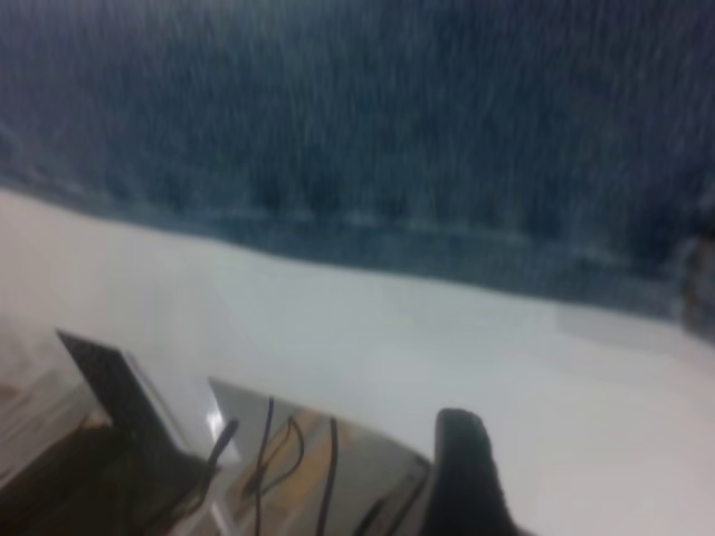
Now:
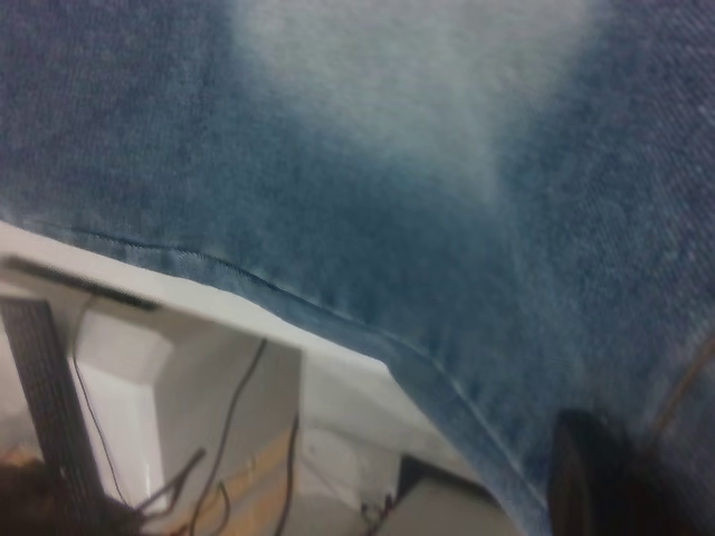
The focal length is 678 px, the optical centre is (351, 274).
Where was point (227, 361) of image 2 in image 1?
hidden
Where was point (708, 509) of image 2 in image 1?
on the gripper
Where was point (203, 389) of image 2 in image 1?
hidden
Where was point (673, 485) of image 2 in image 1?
on the gripper
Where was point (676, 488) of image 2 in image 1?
on the gripper
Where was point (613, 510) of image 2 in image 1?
on the gripper
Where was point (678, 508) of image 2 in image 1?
on the gripper
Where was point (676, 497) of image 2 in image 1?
on the gripper
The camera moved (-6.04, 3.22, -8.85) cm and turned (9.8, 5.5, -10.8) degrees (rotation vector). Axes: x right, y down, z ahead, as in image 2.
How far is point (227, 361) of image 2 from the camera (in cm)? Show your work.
In image 1: hidden, so can't triangulate
Estimated depth ≈ 116.9 cm
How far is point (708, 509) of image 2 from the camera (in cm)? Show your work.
In image 1: it moves with the camera, so can't triangulate
Estimated depth ≈ 10.2 cm
